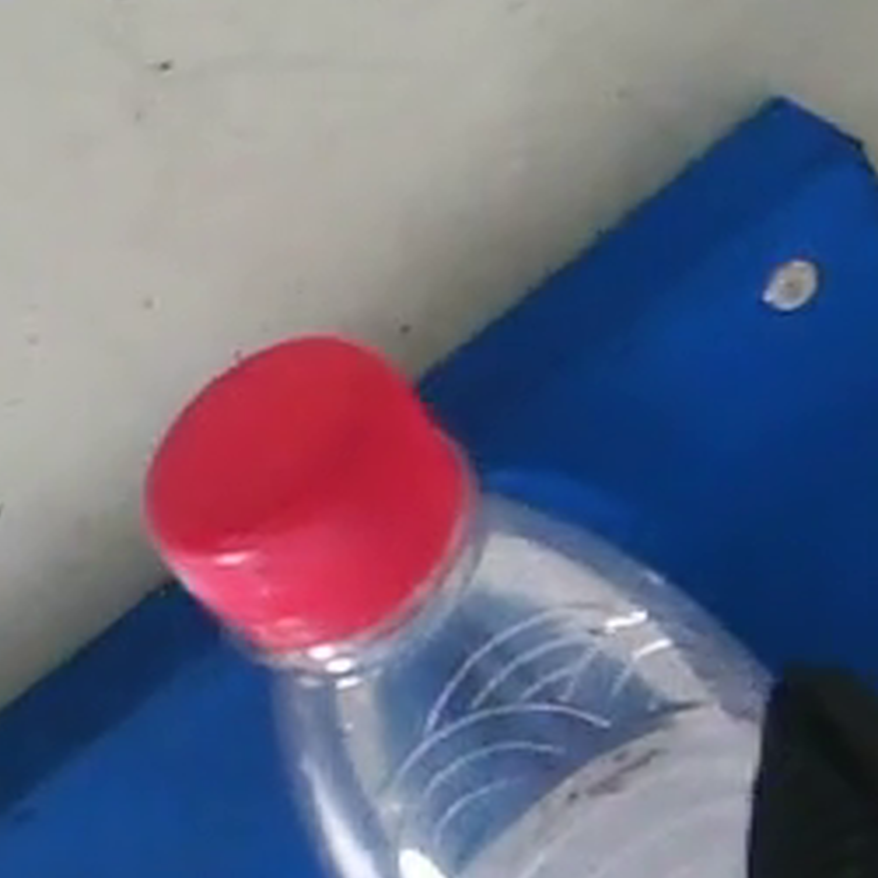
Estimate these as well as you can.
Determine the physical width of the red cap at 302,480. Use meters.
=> I'd estimate 0.032 meters.
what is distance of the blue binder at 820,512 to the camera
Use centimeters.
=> That's 25.8 centimeters.
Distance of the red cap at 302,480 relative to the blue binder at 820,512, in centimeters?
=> My estimate is 11.1 centimeters.
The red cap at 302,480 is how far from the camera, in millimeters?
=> Looks like 177 millimeters.
